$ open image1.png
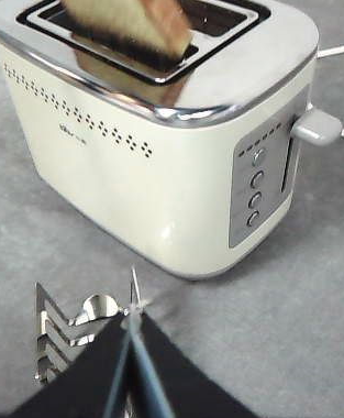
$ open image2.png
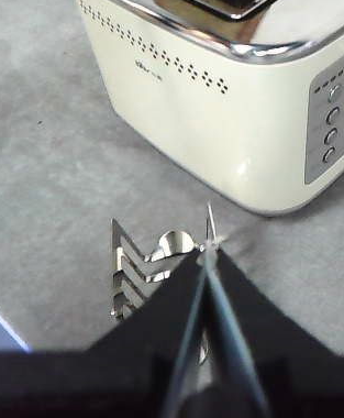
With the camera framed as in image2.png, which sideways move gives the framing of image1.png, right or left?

right

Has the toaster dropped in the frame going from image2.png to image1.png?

yes

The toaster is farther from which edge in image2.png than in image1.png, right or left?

left

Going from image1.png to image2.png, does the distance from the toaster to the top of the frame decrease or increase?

decrease

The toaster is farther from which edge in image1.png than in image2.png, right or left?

right

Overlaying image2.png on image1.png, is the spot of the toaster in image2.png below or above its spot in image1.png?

above

